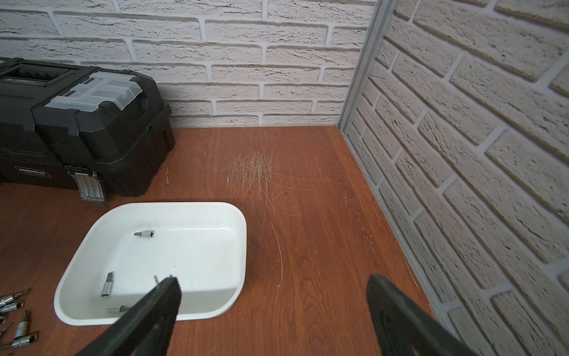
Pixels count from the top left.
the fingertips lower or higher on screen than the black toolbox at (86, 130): lower
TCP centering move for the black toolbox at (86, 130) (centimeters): 29.7 left; 0.7 up
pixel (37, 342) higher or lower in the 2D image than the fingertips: lower
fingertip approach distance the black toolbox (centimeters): 24.2
